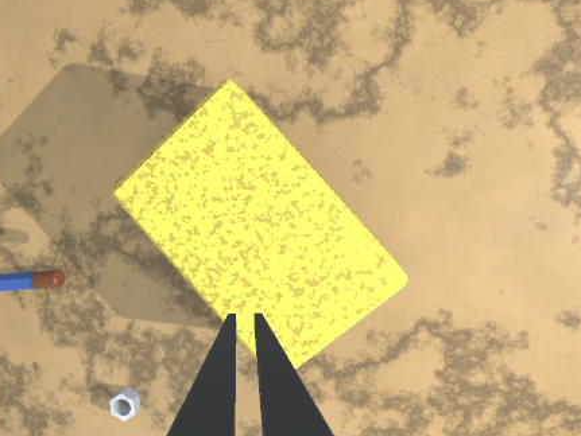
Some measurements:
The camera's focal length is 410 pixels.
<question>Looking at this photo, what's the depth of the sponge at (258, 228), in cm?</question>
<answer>15.4</answer>
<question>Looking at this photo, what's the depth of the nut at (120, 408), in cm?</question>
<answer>20.9</answer>
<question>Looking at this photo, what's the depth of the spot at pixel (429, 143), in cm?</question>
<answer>18.5</answer>
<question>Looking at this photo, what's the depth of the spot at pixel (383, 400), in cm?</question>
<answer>20.4</answer>
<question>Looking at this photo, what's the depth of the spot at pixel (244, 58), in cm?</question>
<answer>18.3</answer>
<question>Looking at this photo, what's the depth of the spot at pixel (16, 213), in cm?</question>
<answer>19.9</answer>
